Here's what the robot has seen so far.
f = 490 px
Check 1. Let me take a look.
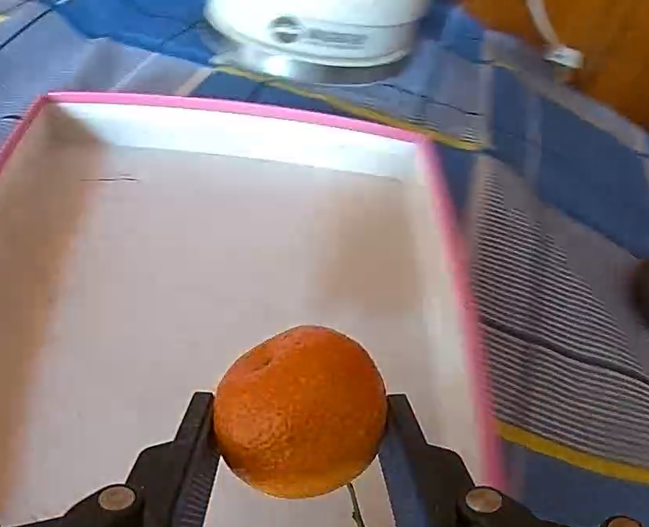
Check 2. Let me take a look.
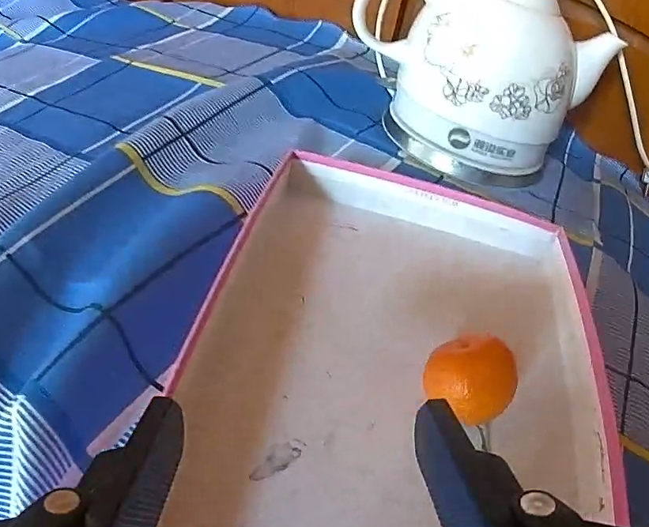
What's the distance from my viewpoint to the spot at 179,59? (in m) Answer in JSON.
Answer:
{"answer_m": 0.466}
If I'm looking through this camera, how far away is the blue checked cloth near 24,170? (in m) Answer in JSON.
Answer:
{"answer_m": 0.290}
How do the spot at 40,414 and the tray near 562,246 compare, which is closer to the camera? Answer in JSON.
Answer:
{"answer": "spot at 40,414"}
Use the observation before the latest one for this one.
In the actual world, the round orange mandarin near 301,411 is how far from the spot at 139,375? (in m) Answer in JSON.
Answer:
{"answer_m": 0.080}
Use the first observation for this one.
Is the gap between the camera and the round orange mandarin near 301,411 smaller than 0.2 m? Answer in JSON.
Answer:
{"answer": true}
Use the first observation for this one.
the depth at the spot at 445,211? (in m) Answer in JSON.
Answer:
{"answer_m": 0.205}
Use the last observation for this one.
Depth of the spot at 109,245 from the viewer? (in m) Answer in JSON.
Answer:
{"answer_m": 0.245}
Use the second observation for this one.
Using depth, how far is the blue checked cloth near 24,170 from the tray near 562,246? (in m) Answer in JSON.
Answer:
{"answer_m": 0.367}
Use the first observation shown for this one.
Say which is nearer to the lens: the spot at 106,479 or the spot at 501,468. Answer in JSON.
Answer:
{"answer": "spot at 106,479"}
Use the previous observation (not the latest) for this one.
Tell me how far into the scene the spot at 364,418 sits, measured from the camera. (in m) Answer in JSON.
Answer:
{"answer_m": 0.102}
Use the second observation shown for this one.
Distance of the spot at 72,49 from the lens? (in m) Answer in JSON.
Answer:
{"answer_m": 0.468}
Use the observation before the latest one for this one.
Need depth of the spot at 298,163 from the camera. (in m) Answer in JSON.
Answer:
{"answer_m": 0.227}
